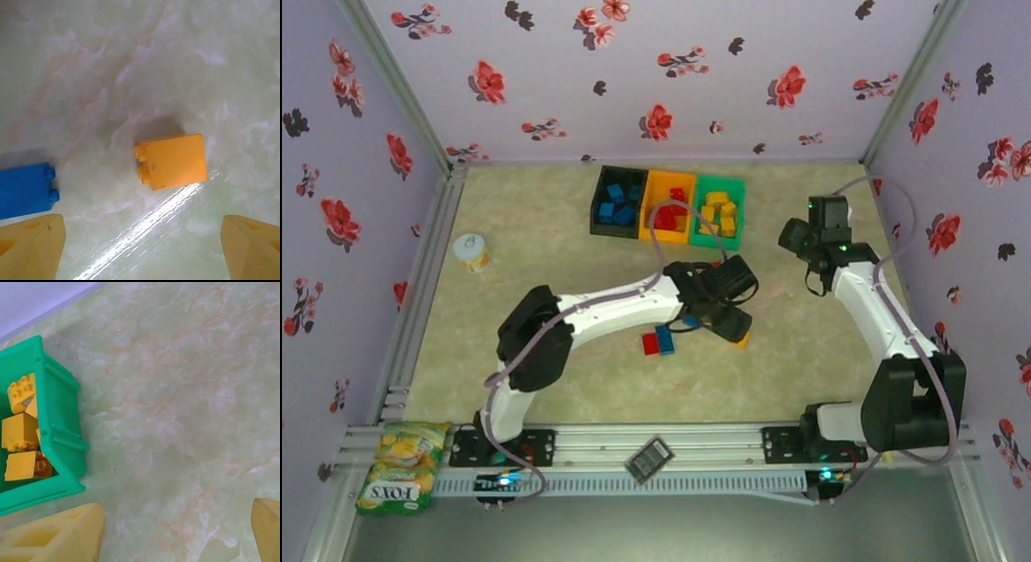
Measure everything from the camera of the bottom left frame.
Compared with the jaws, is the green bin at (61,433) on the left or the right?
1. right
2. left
2.
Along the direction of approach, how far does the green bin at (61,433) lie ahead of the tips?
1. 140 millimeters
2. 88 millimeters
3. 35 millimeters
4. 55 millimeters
1.
